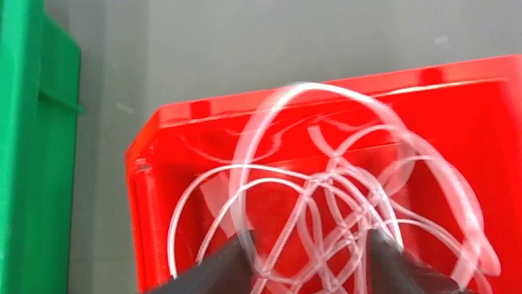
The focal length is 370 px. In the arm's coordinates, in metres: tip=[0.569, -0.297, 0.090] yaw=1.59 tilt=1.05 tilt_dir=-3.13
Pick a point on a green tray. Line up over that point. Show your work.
Green tray: at (39, 54)
Spot straight below the gripper: (310, 244)
Gap right in the image ≈ -0.130 m
Gap up in the image ≈ 0.089 m
Image right, in the arm's axes = (cos(yaw), sin(yaw)) = (cos(1.59), sin(1.59)) = (-0.019, 1.000)
Image up, in the arm's axes = (-sin(yaw), cos(yaw)) = (-1.000, -0.019)
Move = gap right × image right + gap up × image up = -0.130 × (-0.019, 1.000) + 0.089 × (-1.000, -0.019) = (-0.087, -0.132) m
New position = tip + move = (0.569, -0.297) + (-0.087, -0.132) = (0.482, -0.429) m
Length of the move = √((-0.087)² + (-0.132)²) = 0.158 m
Lined up to begin with (within 0.02 m)? 0.158 ≥ 0.02, so no
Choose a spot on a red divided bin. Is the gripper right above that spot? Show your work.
Red divided bin: at (473, 110)
Spot straight below the gripper: (310, 244)
Gap right in the image ≈ 0.067 m
Gap up in the image ≈ 0.051 m
Image right, in the arm's axes = (cos(yaw), sin(yaw)) = (cos(1.59), sin(1.59)) = (-0.019, 1.000)
Image up, in the arm's axes = (-sin(yaw), cos(yaw)) = (-1.000, -0.019)
Move = gap right × image right + gap up × image up = 0.067 × (-0.019, 1.000) + 0.051 × (-1.000, -0.019) = (-0.052, 0.066) m
New position = tip + move = (0.569, -0.297) + (-0.052, 0.066) = (0.517, -0.231) m
Length of the move = √((-0.052)² + 0.066²) = 0.084 m
Lined up (within 0.02 m)? 0.084 ≥ 0.02, so no
